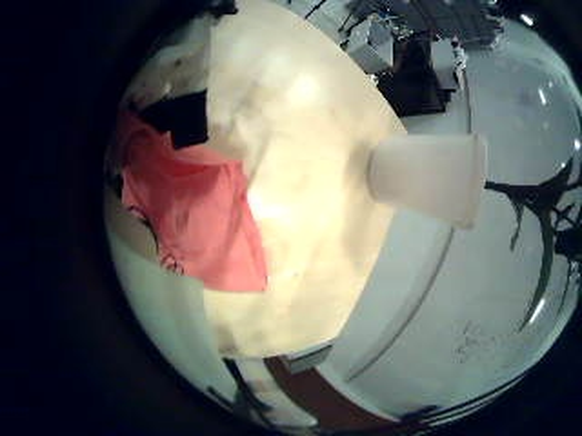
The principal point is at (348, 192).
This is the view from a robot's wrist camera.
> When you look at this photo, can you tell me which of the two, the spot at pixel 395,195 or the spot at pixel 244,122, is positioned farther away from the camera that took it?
the spot at pixel 395,195
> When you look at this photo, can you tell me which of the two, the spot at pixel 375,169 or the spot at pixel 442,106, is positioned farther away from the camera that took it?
the spot at pixel 442,106
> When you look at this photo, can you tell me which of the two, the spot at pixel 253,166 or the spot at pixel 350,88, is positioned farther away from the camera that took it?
the spot at pixel 350,88
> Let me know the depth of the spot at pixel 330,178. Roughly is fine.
0.23 m
